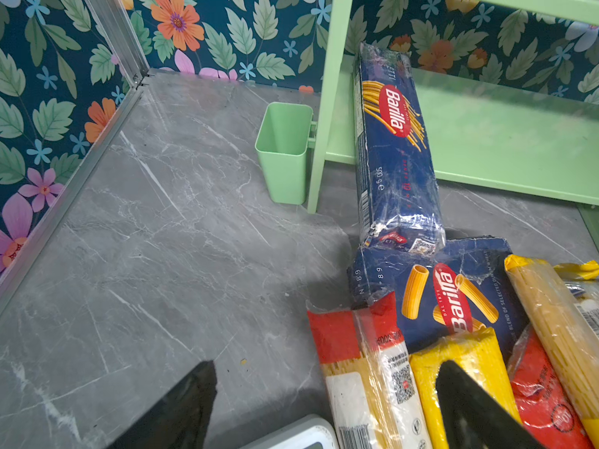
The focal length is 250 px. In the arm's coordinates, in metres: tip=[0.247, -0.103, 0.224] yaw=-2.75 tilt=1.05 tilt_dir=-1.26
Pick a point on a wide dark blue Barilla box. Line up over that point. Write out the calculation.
Wide dark blue Barilla box: at (452, 291)
Going straight down, the gripper lands at: (299, 398)
Error right in the image ≈ 0.163 m
Error up in the image ≈ 0.093 m
Image right, in the arm's axes = (cos(yaw), sin(yaw)) = (cos(-2.75), sin(-2.75)) = (-0.924, -0.382)
Image up, in the arm's axes = (-sin(yaw), cos(yaw)) = (0.382, -0.924)
Move = error right × image right + error up × image up = 0.163 × (-0.924, -0.382) + 0.093 × (0.382, -0.924) = (-0.115, -0.148) m
Target = tip + move = (0.247, -0.103) + (-0.115, -0.148) = (0.132, -0.251) m
Length of the move = √((-0.115)² + (-0.148)²) = 0.187 m
Already lined up (within 0.02 m)? 0.187 ≥ 0.02, so no
